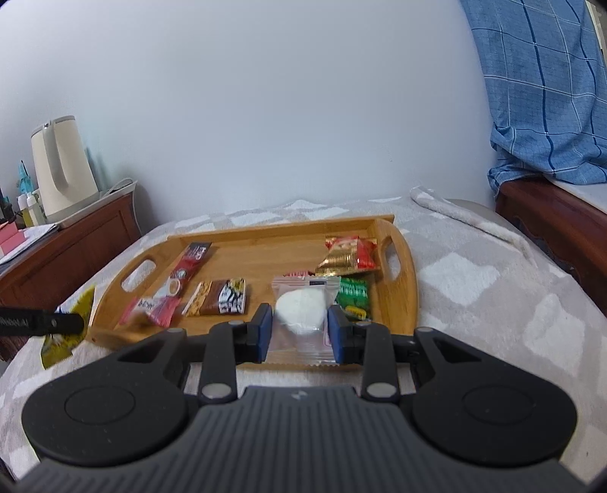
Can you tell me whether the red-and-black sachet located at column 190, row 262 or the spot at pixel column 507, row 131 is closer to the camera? The red-and-black sachet located at column 190, row 262.
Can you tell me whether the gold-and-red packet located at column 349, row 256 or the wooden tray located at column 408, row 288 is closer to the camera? The wooden tray.
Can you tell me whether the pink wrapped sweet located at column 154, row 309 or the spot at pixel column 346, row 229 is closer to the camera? The pink wrapped sweet located at column 154, row 309.
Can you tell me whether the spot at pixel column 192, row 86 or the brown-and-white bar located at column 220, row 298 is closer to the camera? The brown-and-white bar located at column 220, row 298.
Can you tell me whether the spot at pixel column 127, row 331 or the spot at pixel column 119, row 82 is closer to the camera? The spot at pixel column 127, row 331.
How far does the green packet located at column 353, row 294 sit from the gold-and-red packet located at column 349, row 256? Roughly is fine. 2 inches.
